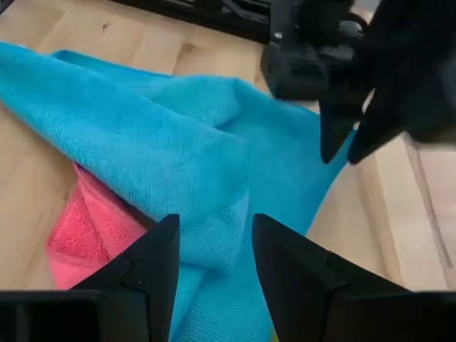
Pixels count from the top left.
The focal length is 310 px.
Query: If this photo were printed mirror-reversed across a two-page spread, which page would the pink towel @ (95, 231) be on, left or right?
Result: Right
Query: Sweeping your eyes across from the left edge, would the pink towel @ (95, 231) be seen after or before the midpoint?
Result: Before
